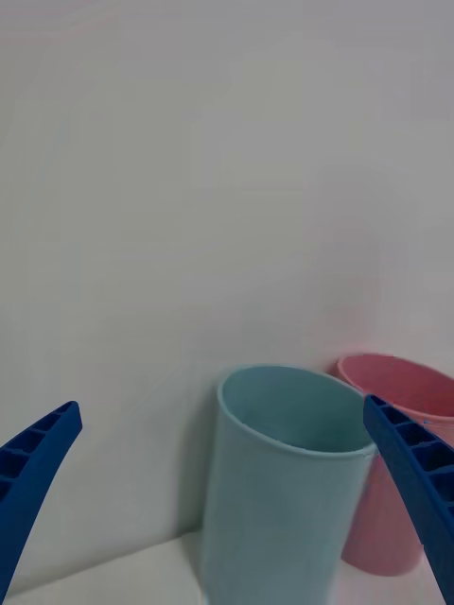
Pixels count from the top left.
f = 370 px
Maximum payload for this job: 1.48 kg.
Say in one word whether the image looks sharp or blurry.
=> Blurry
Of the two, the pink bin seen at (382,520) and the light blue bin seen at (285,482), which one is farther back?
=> pink bin
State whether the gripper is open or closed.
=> The gripper is open.
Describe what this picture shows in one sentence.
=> A pale blue-green cylindrical container and a pink one stand side by side on a white surface against a plain white wall, with dark blue gripper fingers at the left and right edges.
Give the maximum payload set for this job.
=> 1.48 kg
